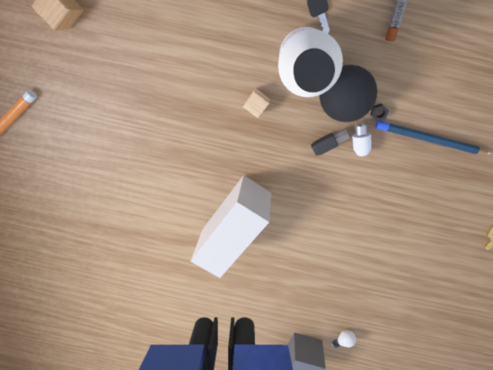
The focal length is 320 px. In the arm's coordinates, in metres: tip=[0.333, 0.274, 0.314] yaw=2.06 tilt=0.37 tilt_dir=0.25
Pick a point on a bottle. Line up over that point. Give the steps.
Bottle: at (310, 62)
Spot straight below the gripper: (262, 125)
Error right in the image: about 0.040 m
Error up in the image: about 0.085 m
Image right, in the arm's axes = (cos(yaw), sin(yaw)) = (cos(2.06), sin(2.06)) = (-0.470, 0.883)
Image up, in the arm's axes = (-sin(yaw), cos(yaw)) = (-0.883, -0.470)
Move = error right * image right + error up * image up = 0.040 * (-0.470, 0.883) + 0.085 * (-0.883, -0.470) = (-0.094, -0.005) m
New position = tip + move = (0.333, 0.274) + (-0.094, -0.005) = (0.239, 0.269) m
Length of the move = sqrt((-0.094)^2 + (-0.005)^2) = 0.094 m
Lined up to begin with (within 0.02 m)? 0.094 >= 0.02, so no
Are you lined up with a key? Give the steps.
Key: at (319, 11)
Spot straight below the gripper: (262, 125)
Error right in the image: about 0.055 m
Error up in the image: about 0.118 m
Image right, in the arm's axes = (cos(yaw), sin(yaw)) = (cos(2.06), sin(2.06)) = (-0.470, 0.883)
Image up, in the arm's axes = (-sin(yaw), cos(yaw)) = (-0.883, -0.470)
Move = error right * image right + error up * image up = 0.055 * (-0.470, 0.883) + 0.118 * (-0.883, -0.470) = (-0.130, -0.007) m
New position = tip + move = (0.333, 0.274) + (-0.130, -0.007) = (0.203, 0.267) m
Length of the move = sqrt((-0.130)^2 + (-0.007)^2) = 0.130 m
Lined up (within 0.02 m)? 0.130 >= 0.02, so no
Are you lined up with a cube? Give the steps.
Cube: at (256, 102)
Spot straight below the gripper: (262, 125)
Error right in the image: about -0.005 m
Error up in the image: about 0.031 m
Image right, in the arm's axes = (cos(yaw), sin(yaw)) = (cos(2.06), sin(2.06)) = (-0.470, 0.883)
Image up, in the arm's axes = (-sin(yaw), cos(yaw)) = (-0.883, -0.470)
Move = error right * image right + error up * image up = -0.005 * (-0.470, 0.883) + 0.031 * (-0.883, -0.470) = (-0.025, -0.019) m
New position = tip + move = (0.333, 0.274) + (-0.025, -0.019) = (0.308, 0.255) m
Length of the move = sqrt((-0.025)^2 + (-0.019)^2) = 0.031 m
Lined up (within 0.02 m)? 0.031 >= 0.02, so no
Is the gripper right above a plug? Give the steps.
Plug: at (329, 142)
Spot straight below the gripper: (262, 125)
Error right in the image: about 0.079 m
Error up in the image: about -0.014 m
Image right, in the arm's axes = (cos(yaw), sin(yaw)) = (cos(2.06), sin(2.06)) = (-0.470, 0.883)
Image up, in the arm's axes = (-sin(yaw), cos(yaw)) = (-0.883, -0.470)
Move = error right * image right + error up * image up = 0.079 * (-0.470, 0.883) + (-0.014) * (-0.883, -0.470) = (-0.025, 0.076) m
New position = tip + move = (0.333, 0.274) + (-0.025, 0.076) = (0.308, 0.350) m
Length of the move = sqrt((-0.025)^2 + 0.076^2) = 0.080 m
Lined up (within 0.02 m)? 0.080 >= 0.02, so no
